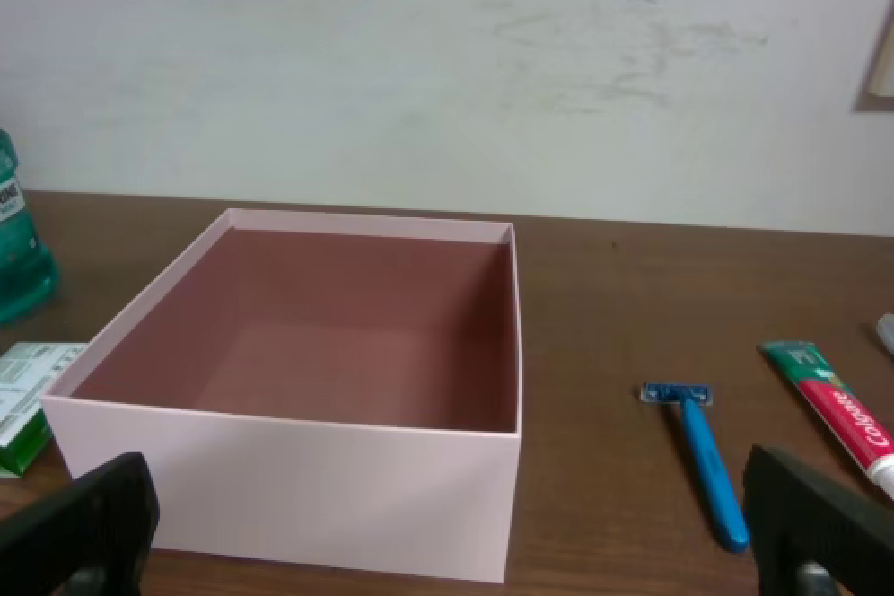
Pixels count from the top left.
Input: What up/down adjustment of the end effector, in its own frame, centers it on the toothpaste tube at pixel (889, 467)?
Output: You'd move 14.5 cm down.
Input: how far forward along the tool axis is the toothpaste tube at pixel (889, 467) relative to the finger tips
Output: Approx. 15.9 cm.
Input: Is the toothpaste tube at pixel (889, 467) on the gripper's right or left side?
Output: Right for the toothpaste tube at pixel (889, 467).
